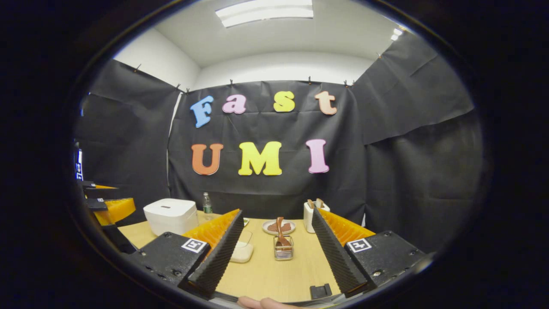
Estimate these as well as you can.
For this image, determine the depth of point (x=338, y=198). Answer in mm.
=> 1001 mm
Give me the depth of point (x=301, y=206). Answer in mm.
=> 1017 mm
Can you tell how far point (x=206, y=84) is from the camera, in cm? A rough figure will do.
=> 166 cm
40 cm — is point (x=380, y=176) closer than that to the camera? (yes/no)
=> No
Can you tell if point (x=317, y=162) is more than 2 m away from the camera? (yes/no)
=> No
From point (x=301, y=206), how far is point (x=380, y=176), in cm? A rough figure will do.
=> 67 cm
